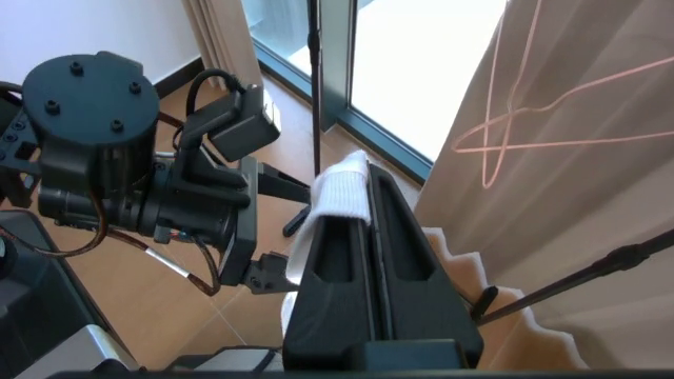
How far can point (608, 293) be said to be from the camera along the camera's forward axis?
0.925 m

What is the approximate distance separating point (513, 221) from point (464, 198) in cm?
16.2

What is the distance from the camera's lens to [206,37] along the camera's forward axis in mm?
1527

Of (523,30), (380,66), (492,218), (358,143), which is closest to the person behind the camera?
(523,30)

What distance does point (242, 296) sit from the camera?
1322 millimetres

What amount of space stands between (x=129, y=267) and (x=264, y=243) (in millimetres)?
547

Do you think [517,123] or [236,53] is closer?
[517,123]

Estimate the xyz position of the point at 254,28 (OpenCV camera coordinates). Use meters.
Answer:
(-0.445, -0.887, 1.877)

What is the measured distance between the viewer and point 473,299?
1.329 metres

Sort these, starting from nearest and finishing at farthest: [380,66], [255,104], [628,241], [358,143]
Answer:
[255,104] < [628,241] < [380,66] < [358,143]

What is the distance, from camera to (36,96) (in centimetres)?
18.4

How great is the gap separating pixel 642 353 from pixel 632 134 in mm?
745

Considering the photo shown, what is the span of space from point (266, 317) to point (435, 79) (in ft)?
3.511

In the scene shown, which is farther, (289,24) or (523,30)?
(289,24)

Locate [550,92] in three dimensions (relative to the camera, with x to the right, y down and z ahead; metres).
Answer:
(0.434, -0.197, 0.684)

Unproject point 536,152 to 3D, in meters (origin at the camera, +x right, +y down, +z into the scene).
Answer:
(0.465, -0.086, 0.784)

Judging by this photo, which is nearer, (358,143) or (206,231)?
(206,231)

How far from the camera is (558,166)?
0.786m

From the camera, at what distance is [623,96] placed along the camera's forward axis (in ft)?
1.927

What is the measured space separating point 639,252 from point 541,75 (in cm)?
36.8

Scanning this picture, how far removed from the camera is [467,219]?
1164 mm

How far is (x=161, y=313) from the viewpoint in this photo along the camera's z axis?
1283mm

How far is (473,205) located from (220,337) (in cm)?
100.5
